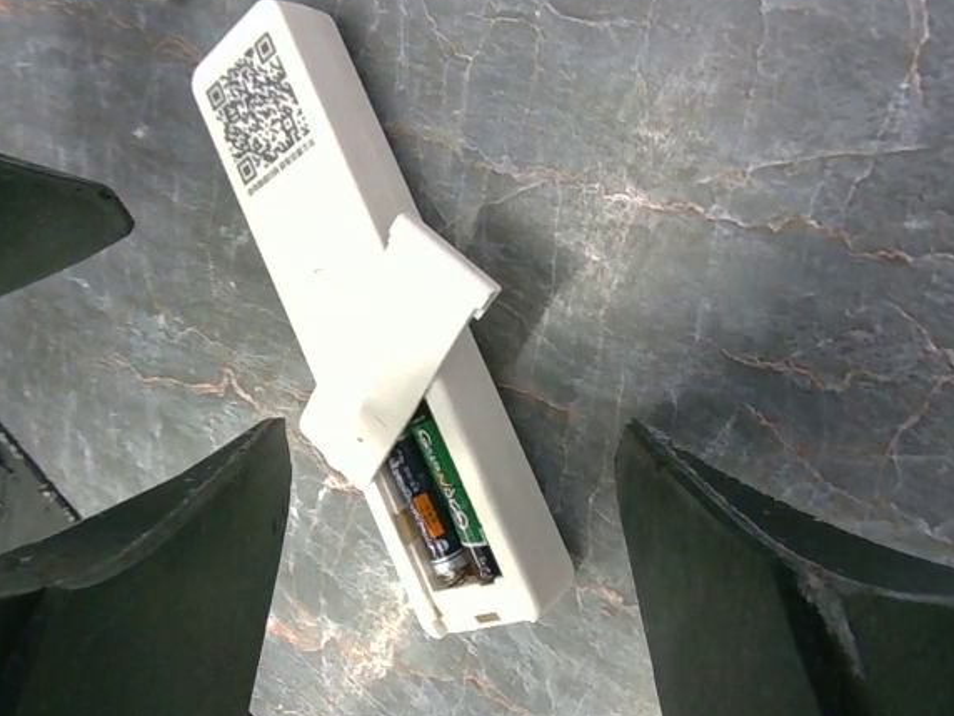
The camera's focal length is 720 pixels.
Is the slim white plastic remote located at (382,291) found on the right side of the jaws from the camera's view? (yes/no)
=> no
How far away from the viewer does the slim white plastic remote located at (382,291) sit? I need it in centimeters.
=> 15.5 cm
